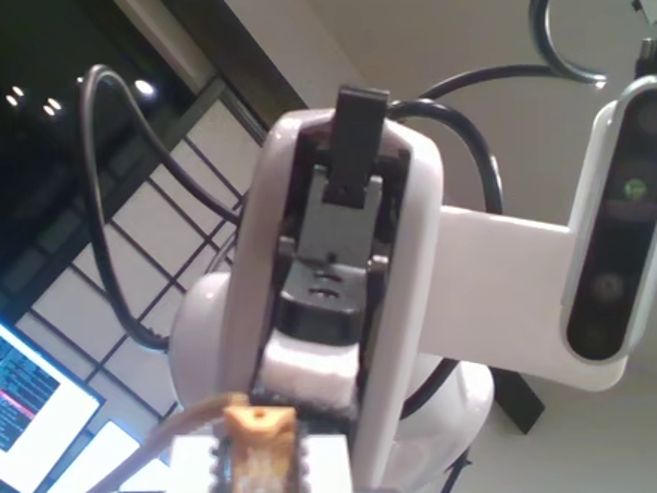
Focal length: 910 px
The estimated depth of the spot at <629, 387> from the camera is 3.9 m.
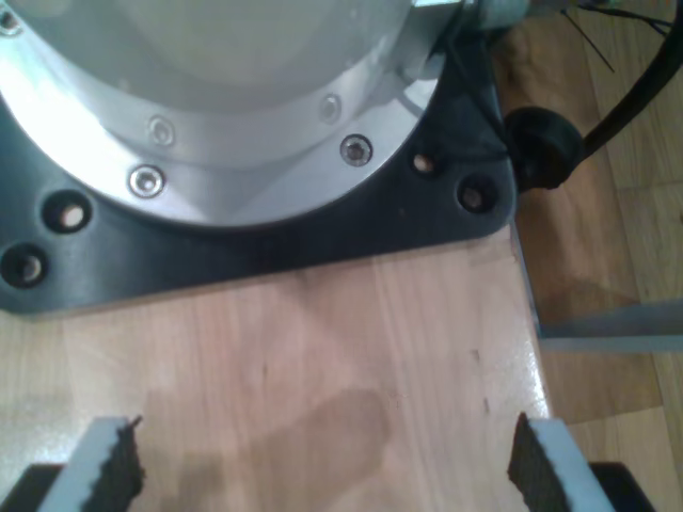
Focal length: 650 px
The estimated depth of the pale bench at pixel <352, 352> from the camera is 0.2 m.
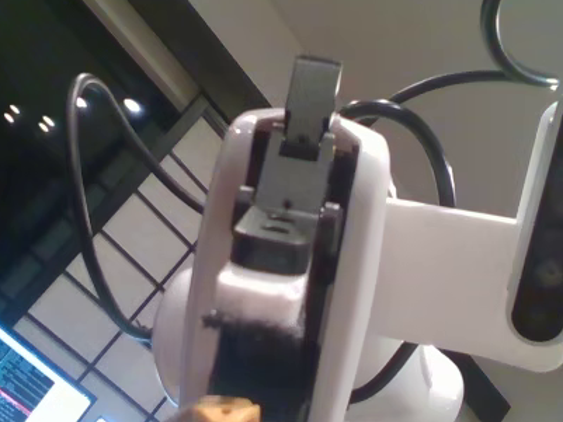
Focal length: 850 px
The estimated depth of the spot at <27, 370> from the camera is 2.8 m.
